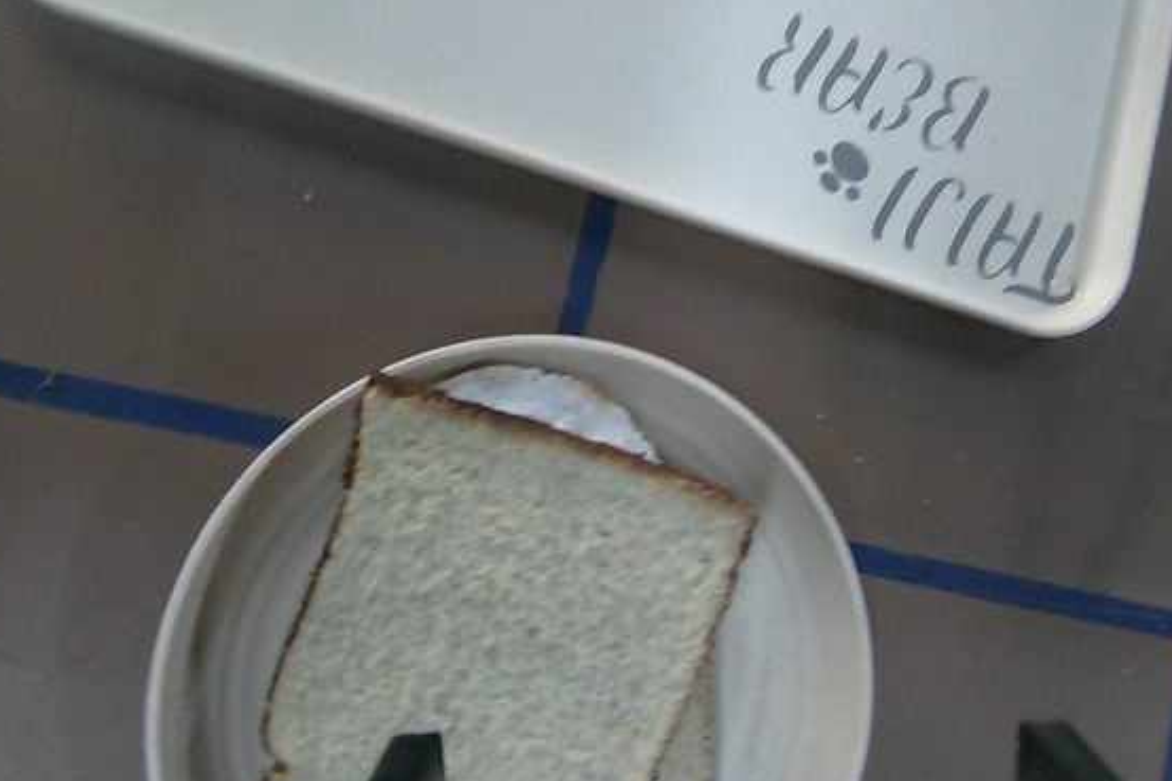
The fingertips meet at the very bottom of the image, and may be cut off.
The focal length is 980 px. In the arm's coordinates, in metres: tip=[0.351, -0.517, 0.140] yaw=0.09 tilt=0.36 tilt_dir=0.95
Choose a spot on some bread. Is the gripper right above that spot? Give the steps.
Bread: pixel (523, 587)
Spot straight below the gripper: (603, 678)
Offset right in the image ≈ -0.022 m
Offset up in the image ≈ 0.024 m
Image right, in the arm's axes = (cos(yaw), sin(yaw)) = (cos(0.09), sin(0.09)) = (0.996, 0.090)
Image up, in the arm's axes = (-sin(yaw), cos(yaw)) = (-0.090, 0.996)
Move = offset right × image right + offset up × image up = -0.022 × (0.996, 0.090) + 0.024 × (-0.090, 0.996) = (-0.024, 0.022) m
Goal = tip + move = (0.351, -0.517) + (-0.024, 0.022) = (0.327, -0.495) m
Length of the move = √((-0.024)² + 0.022²) = 0.033 m
Lined up (within 0.02 m)? 0.033 ≥ 0.02, so no
